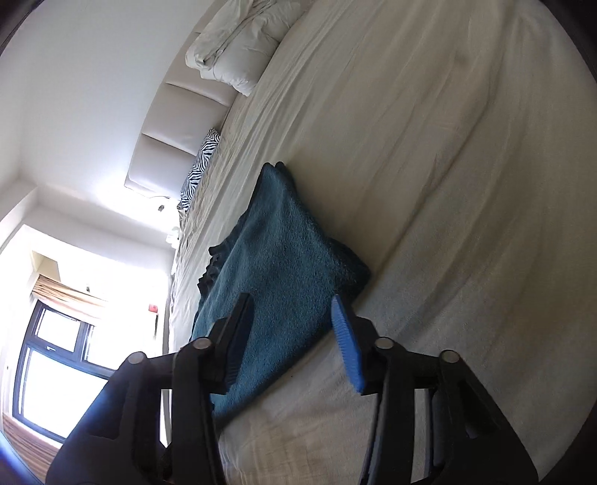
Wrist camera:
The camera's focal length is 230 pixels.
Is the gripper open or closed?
It is open.

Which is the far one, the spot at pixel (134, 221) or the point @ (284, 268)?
the spot at pixel (134, 221)

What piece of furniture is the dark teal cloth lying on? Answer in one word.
Bed

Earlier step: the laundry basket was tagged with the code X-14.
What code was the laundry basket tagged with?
The laundry basket was tagged with the code X-14.

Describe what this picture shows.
A black gripper is held over a bed with a pale sheet and a folded dark teal cloth on it, with pillows, a padded headboard and a bright window in the background.

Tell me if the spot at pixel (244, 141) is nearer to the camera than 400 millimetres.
no

